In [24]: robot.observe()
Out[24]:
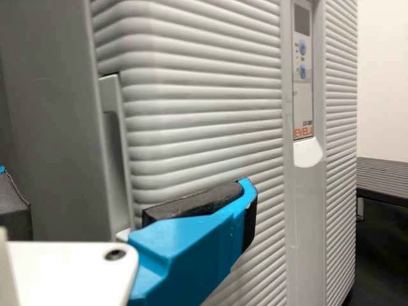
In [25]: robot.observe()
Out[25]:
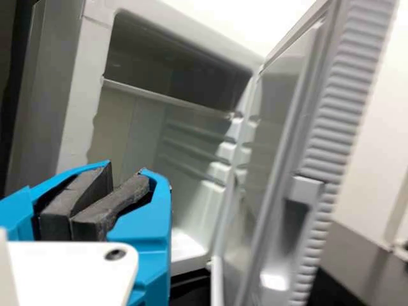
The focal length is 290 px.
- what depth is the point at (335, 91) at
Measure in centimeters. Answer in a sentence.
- That's 19.1 centimetres.
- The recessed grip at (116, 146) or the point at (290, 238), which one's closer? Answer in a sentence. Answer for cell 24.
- The recessed grip at (116, 146) is nearer.
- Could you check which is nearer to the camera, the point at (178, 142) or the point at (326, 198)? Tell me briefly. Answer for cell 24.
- Should be the point at (178, 142).
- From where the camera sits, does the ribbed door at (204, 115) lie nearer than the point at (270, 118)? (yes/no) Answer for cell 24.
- yes
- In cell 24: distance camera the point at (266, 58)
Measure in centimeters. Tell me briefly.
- About 20.0 centimetres from the camera.
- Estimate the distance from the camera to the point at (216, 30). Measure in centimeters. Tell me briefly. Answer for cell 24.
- 16.5 centimetres from the camera.
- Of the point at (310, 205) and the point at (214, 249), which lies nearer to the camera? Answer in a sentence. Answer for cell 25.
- The point at (310, 205) is the nearer one.
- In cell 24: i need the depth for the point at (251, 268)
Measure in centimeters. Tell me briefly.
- 19.9 centimetres, roughly.
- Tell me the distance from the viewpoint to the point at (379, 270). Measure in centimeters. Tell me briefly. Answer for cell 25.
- Depth: 48.3 centimetres.
